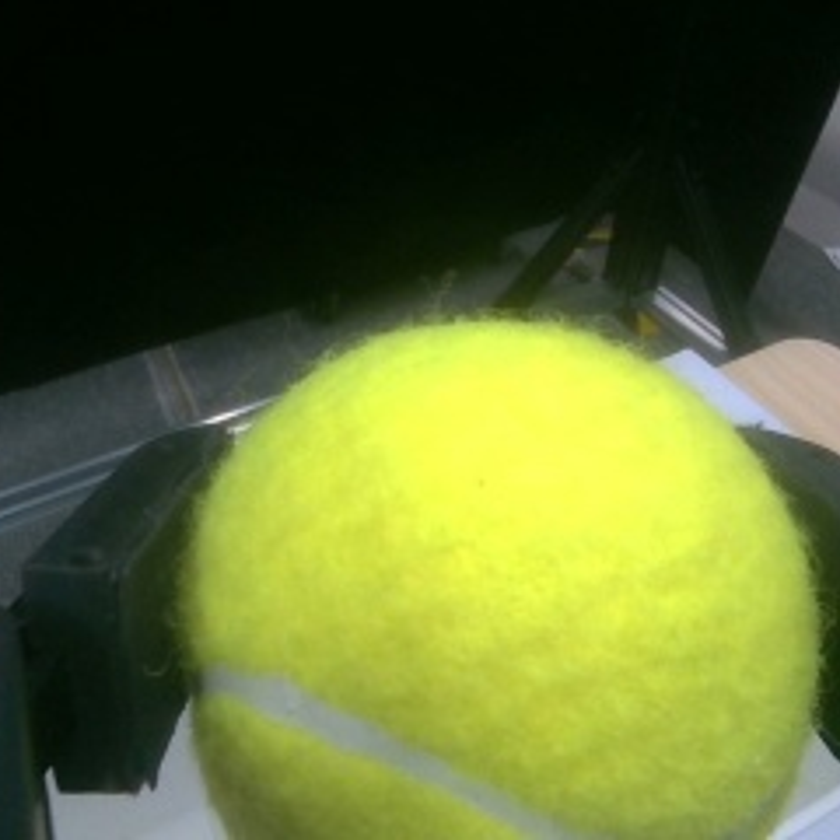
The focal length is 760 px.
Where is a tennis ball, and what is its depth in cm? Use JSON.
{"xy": [498, 603], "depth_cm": 6.0}
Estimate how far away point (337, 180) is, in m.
1.157
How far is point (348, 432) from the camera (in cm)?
6.8
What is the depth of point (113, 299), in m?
1.124
